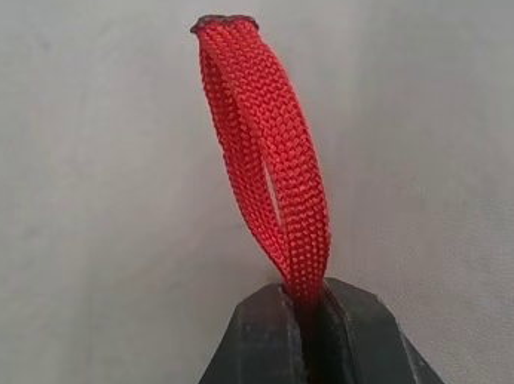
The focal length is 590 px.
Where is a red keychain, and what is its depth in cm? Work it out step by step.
Position in the image: (268, 135)
Endpoints: (229, 17), (313, 310)
Apparent size = √((313 − 229)² + (310 − 17)²) = 305 px
Physical size ≈ 4.5 cm
Distance from the camera = focal length × physical size ÷ apparent size = 590 × 4.5 ÷ 305 = 8.7 cm
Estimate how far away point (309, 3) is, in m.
0.129
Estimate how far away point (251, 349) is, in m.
0.073
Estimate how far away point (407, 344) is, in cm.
7.3
